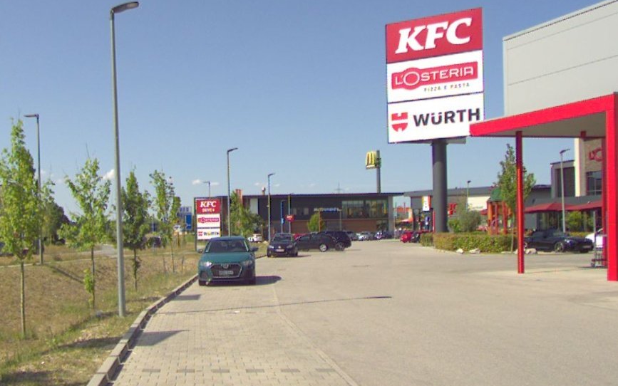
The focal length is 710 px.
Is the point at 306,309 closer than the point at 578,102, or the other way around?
the point at 306,309

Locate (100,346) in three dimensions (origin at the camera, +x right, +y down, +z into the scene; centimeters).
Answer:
(-297, 212, 973)

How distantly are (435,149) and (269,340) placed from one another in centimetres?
5878

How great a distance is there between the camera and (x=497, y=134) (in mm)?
23351

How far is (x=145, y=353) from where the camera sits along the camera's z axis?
29.3 ft

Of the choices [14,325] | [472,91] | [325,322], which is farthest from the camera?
[472,91]

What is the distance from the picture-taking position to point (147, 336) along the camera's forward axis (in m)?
10.6

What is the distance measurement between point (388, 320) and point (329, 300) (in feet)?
11.6

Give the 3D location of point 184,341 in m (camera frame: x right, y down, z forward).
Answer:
(-1.78, 2.06, 10.00)

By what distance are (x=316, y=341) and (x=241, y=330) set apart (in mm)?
1691

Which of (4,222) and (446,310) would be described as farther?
(4,222)

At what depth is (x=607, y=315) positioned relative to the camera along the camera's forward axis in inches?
477

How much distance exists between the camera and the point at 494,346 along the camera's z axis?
30.9ft

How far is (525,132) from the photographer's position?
22.7 metres

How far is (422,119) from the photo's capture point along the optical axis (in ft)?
218

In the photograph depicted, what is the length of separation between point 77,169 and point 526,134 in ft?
49.9

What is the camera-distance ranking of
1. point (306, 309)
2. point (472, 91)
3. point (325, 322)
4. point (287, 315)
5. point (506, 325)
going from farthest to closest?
1. point (472, 91)
2. point (306, 309)
3. point (287, 315)
4. point (325, 322)
5. point (506, 325)

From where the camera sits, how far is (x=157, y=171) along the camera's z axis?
40.3 meters

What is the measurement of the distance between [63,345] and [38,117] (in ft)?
82.9

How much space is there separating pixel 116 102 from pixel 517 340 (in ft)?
27.2

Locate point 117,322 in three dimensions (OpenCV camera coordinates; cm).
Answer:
(-349, 230, 1254)

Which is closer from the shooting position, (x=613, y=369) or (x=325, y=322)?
(x=613, y=369)

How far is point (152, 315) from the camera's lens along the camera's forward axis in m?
13.4
